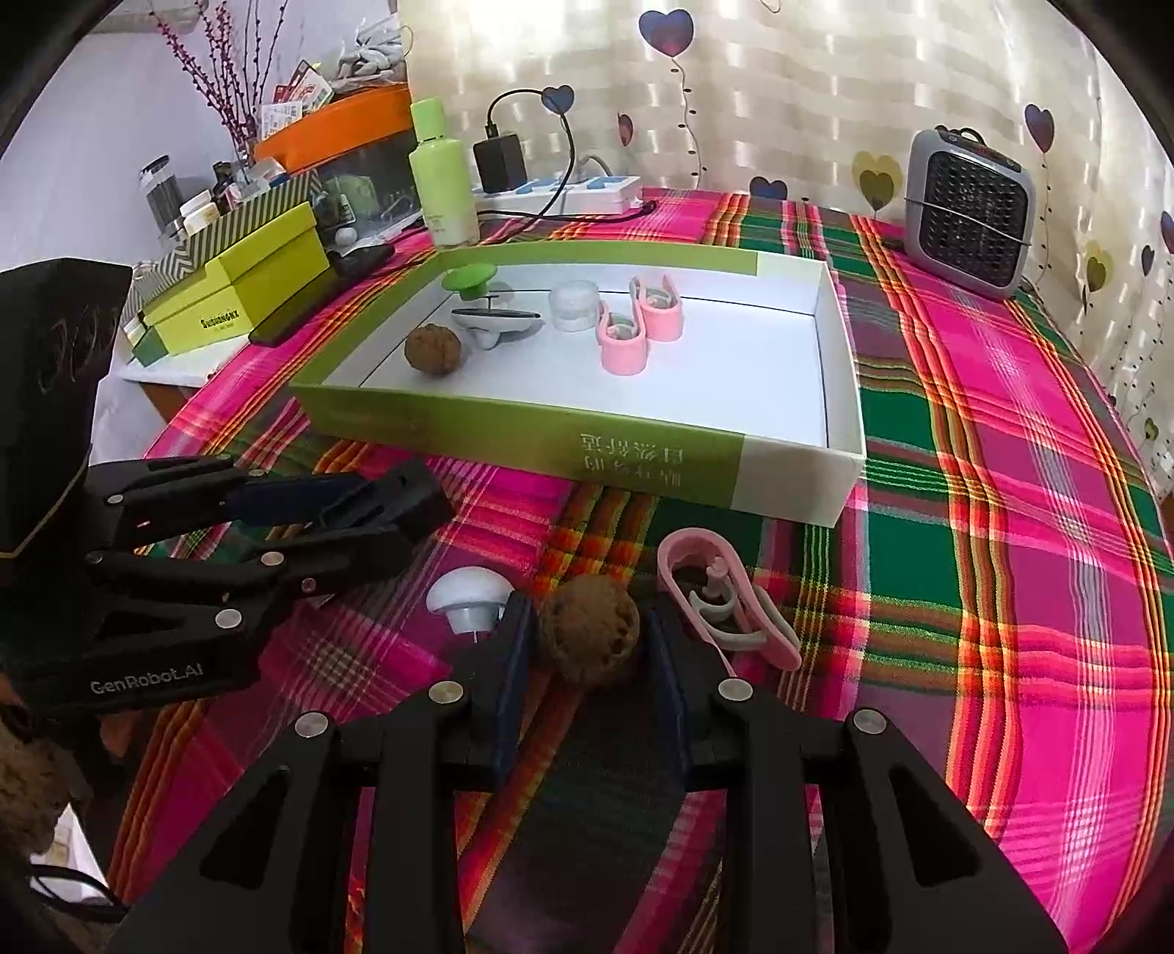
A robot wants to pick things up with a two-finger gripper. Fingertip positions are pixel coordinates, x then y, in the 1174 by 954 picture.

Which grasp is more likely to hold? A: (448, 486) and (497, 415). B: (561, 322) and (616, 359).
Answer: A

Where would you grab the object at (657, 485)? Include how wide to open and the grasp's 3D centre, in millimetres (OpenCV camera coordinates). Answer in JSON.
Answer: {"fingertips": [[547, 310], [638, 379]], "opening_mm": 88, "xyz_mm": [1, -76, 215]}

